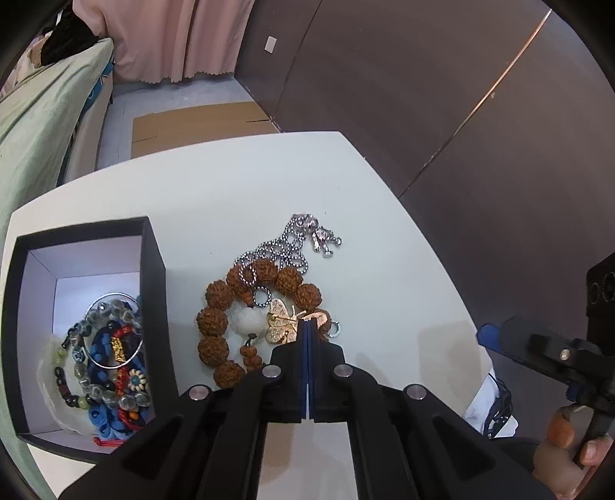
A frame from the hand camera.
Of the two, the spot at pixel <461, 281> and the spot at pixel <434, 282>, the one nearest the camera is the spot at pixel <434, 282>.
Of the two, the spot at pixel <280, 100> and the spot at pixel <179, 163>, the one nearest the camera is the spot at pixel <179, 163>.
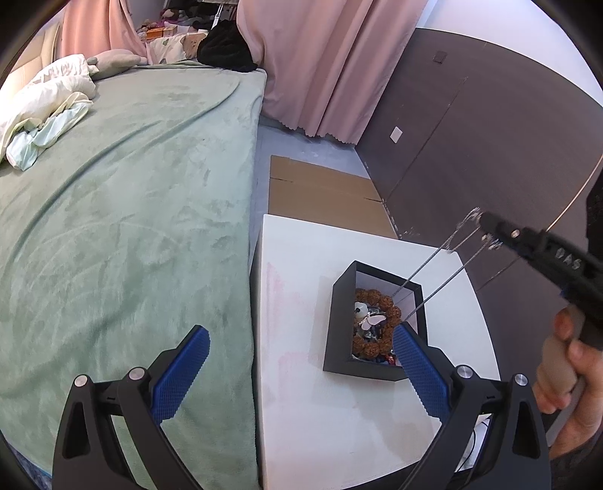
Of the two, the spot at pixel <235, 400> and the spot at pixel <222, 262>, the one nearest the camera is the spot at pixel <235, 400>.
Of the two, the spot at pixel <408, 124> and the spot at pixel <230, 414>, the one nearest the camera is the spot at pixel <230, 414>.
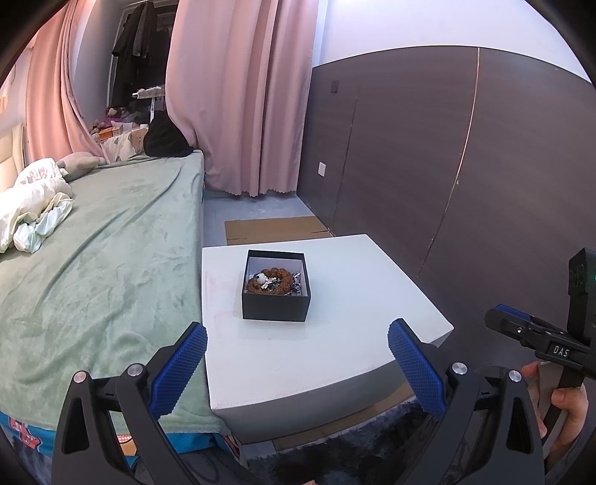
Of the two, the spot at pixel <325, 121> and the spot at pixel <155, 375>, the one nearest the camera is the spot at pixel <155, 375>.
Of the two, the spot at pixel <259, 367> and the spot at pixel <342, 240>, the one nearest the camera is the spot at pixel <259, 367>.
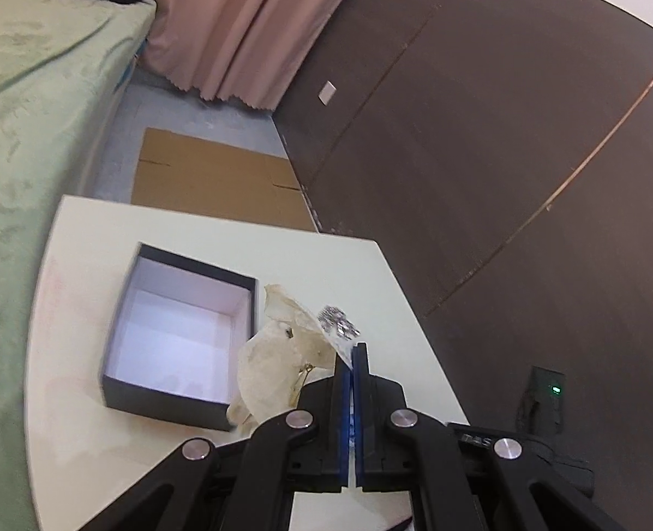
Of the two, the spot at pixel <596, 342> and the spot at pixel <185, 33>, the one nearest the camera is the spot at pixel <596, 342>.
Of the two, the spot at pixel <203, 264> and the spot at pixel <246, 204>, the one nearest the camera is the spot at pixel <203, 264>.
